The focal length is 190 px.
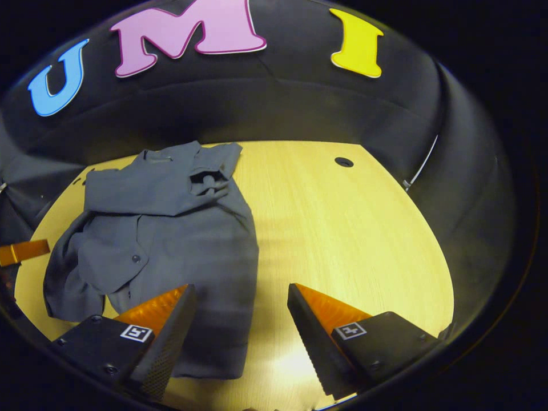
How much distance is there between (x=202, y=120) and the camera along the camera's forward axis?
43.6 centimetres

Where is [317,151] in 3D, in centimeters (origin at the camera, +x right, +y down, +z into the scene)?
(13.6, -18.2, 52.0)

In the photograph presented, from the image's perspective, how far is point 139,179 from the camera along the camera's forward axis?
32.2 cm

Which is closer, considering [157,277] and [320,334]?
[320,334]

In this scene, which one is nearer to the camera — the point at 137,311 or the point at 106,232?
the point at 137,311

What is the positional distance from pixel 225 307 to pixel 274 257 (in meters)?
0.108

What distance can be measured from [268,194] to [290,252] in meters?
0.148

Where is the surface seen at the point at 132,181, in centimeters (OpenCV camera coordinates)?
(-30.8, -6.4, 31.2)

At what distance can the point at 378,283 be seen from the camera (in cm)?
22.6

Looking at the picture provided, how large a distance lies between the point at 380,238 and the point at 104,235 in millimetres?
524

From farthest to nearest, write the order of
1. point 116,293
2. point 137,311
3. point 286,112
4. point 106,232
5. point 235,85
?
point 286,112, point 235,85, point 106,232, point 116,293, point 137,311

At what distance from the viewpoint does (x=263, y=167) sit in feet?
1.452

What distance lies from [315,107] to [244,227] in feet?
1.389

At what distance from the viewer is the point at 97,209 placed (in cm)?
24.6

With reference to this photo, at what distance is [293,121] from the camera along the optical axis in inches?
19.12

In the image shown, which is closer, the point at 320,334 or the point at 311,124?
the point at 320,334

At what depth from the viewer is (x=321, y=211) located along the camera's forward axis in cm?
33.6

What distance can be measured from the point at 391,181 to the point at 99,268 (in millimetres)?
681

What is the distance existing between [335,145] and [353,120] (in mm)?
121

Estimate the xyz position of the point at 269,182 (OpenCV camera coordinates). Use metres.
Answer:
(-0.010, -0.056, 0.397)

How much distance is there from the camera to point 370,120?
1.576 ft

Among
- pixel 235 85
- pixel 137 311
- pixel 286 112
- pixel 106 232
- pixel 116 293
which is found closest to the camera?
pixel 137 311

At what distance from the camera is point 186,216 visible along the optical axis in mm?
294
